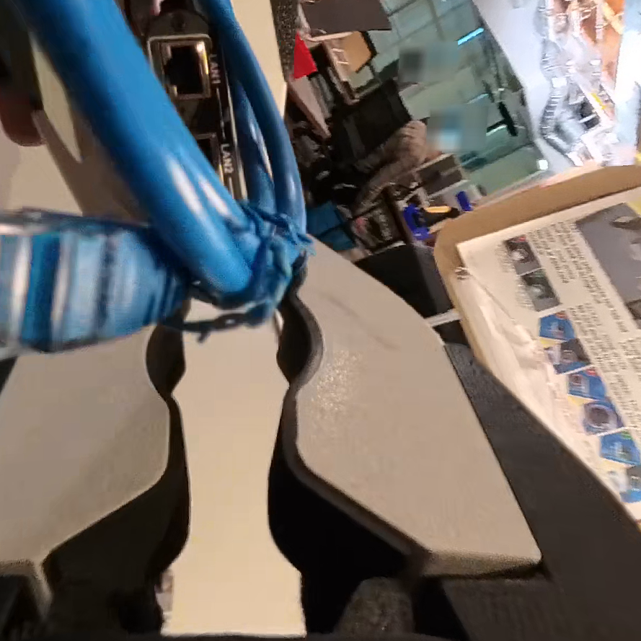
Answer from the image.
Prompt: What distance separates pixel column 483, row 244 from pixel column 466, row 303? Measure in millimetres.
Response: Around 71 mm

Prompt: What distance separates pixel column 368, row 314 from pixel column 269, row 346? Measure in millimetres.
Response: Around 399 mm

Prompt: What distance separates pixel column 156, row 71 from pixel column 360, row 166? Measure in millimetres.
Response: Around 4227 mm

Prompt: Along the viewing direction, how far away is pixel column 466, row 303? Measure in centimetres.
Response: Around 59.8 cm

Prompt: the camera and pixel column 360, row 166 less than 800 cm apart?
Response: Yes

